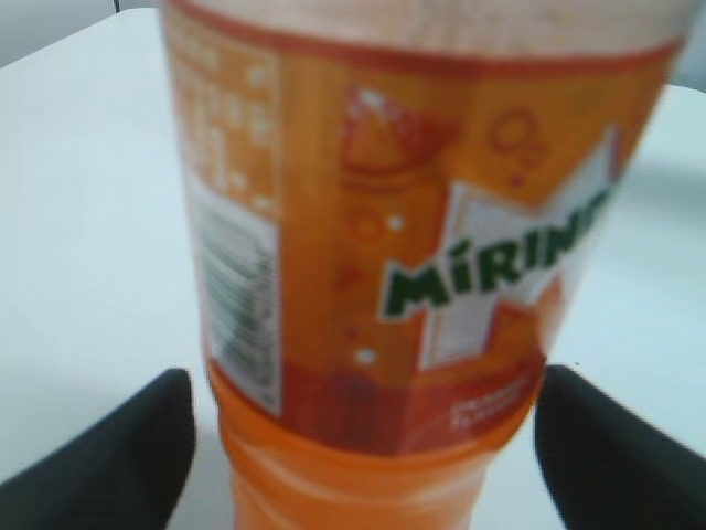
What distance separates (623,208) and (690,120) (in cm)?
15.6

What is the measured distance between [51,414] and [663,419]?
0.728 feet

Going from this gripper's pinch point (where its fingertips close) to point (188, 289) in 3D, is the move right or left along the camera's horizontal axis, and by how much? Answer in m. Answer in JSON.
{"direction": "left", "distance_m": 0.076}

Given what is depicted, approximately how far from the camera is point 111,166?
31.7cm

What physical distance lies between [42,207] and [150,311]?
0.332 feet

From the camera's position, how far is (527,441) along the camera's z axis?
0.194 meters

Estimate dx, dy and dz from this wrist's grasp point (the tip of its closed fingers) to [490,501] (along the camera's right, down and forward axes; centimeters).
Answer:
(4.2, 4.7, 5.7)

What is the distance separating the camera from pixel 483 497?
0.178m

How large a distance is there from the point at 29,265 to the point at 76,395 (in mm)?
82

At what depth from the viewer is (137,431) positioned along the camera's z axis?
9.2 cm

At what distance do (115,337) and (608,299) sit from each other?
8.57 inches

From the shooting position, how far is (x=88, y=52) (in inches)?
17.51

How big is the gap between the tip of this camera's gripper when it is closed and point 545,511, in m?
0.095

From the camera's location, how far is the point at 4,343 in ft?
0.696

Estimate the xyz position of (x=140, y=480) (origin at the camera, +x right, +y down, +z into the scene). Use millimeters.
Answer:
(-36, 40, 93)

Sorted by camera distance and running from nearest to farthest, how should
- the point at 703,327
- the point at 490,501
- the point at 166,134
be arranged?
the point at 490,501, the point at 703,327, the point at 166,134

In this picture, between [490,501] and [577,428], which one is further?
[490,501]

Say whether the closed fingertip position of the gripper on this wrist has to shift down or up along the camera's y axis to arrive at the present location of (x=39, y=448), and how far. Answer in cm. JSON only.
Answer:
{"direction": "down", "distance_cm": 3.1}

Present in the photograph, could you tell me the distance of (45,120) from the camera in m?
0.351

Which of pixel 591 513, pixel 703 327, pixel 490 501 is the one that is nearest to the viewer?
pixel 591 513

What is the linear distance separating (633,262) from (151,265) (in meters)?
0.237

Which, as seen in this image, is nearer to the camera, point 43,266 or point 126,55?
point 43,266

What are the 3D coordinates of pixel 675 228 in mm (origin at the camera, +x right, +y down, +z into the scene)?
(179, -11, 304)

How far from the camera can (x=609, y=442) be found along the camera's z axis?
0.294ft

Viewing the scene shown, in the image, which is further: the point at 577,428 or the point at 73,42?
the point at 73,42

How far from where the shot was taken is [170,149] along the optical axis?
337mm

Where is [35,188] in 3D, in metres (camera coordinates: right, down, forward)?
(-0.170, -0.031, 0.293)
